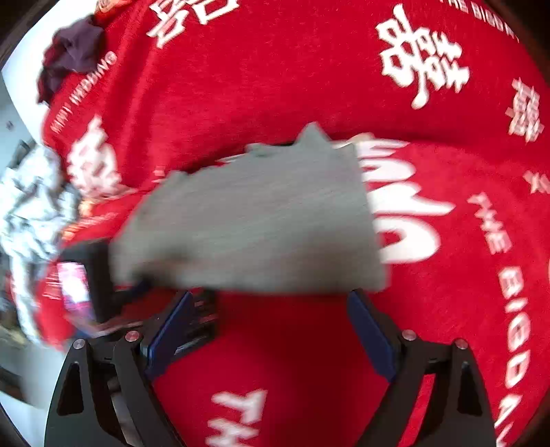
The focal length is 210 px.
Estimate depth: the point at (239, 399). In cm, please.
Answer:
13.7cm.
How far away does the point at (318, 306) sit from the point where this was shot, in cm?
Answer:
16.7cm.
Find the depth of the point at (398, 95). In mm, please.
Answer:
232mm.
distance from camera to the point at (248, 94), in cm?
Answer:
28.9cm.
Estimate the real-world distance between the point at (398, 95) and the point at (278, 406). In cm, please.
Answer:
41.2cm.
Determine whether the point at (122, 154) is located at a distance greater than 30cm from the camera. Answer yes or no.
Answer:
Yes.
